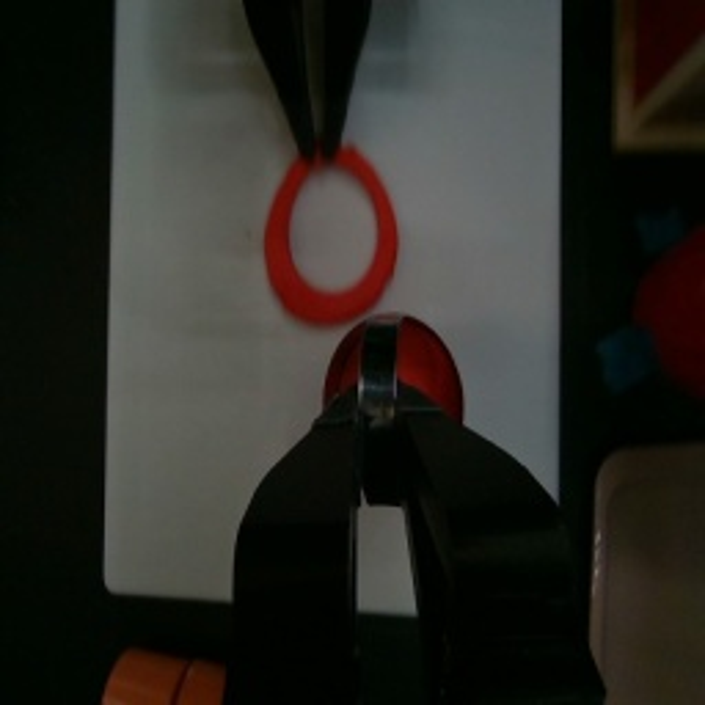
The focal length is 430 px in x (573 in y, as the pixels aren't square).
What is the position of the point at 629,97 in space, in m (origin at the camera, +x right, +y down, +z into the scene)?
(0.133, -0.091, 0.203)

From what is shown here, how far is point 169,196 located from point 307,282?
8.8 centimetres

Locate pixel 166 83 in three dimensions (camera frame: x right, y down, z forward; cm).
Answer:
(-10.5, -11.6, 24.5)

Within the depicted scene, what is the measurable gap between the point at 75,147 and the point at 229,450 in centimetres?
16.2

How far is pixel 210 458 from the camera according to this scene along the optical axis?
9.17 inches

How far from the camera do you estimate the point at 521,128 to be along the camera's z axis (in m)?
0.23

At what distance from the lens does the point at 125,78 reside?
0.815ft

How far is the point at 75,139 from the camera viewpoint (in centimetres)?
25.0

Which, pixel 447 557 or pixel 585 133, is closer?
pixel 447 557

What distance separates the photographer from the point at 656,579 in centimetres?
20.9

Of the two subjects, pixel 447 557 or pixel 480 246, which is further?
pixel 480 246

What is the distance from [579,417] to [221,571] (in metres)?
0.20

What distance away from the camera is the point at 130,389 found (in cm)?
23.8

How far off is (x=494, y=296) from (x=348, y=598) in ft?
0.58

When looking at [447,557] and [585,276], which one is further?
[585,276]

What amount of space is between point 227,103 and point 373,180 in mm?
90

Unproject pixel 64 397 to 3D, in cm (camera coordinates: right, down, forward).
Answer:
(-16.3, 1.9, 24.4)

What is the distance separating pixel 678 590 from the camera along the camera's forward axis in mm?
208

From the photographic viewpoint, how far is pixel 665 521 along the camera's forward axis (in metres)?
0.21

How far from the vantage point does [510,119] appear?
0.23 metres

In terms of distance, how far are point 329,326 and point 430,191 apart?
7.6 centimetres
